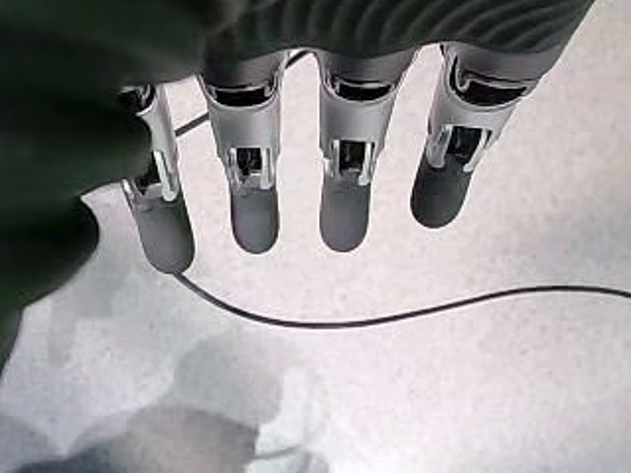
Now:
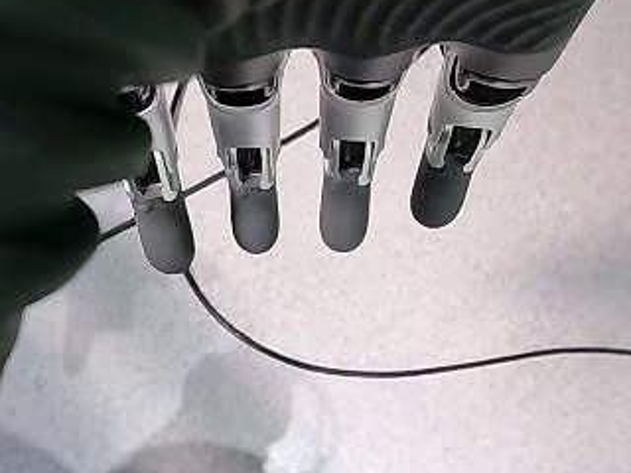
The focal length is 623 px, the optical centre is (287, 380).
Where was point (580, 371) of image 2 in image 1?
[537, 308]
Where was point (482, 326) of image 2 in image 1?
[440, 270]
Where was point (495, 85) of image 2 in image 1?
on the gripper
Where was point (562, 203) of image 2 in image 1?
[513, 144]
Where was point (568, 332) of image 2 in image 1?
[524, 271]
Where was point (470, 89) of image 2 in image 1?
on the gripper
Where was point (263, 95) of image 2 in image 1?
on the gripper
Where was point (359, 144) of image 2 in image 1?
on the gripper
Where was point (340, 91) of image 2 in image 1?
on the gripper
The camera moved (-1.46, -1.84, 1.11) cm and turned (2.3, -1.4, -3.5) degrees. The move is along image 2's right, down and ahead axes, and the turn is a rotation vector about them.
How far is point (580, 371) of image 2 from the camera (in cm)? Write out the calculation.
Same point in image 1: (537, 308)
Lens distortion: small
Without the rotation = (537, 308) rotated by (-2.3, 1.4, 3.5) degrees = (557, 349)
Disparity in x = 557 - 580 = -23 px
Pixels from centre = 557 - 287 = 270 px
Depth = (focal length · move right - pixels from centre · move ahead) / disparity = (623 · (-1.46) - 270 · 1.11) / (-23) = (-909.58 - 299.7) / (-23) = -1209.28 / (-23) = 52.6 cm
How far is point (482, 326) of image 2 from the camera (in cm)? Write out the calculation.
Same point in image 1: (440, 270)
Lens distortion: small
Without the rotation = (440, 270) rotated by (-2.3, 1.4, 3.5) degrees = (461, 305)
Disparity in x = 461 - 482 = -21 px
Pixels from centre = 461 - 287 = 174 px
Depth = (focal length · move right - pixels from centre · move ahead) / disparity = (623 · (-1.46) - 174 · 1.11) / (-21) = (-909.58 - 193.14) / (-21) = -1102.72 / (-21) = 52.5 cm
